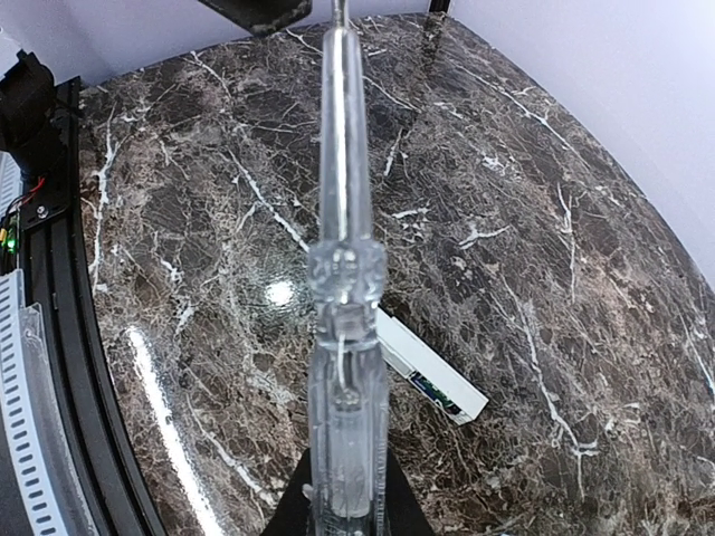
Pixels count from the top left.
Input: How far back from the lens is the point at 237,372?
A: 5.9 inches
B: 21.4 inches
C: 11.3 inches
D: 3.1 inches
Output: C
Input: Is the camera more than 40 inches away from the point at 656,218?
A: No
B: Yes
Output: A
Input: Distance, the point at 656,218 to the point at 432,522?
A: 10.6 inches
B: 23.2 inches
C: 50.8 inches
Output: B
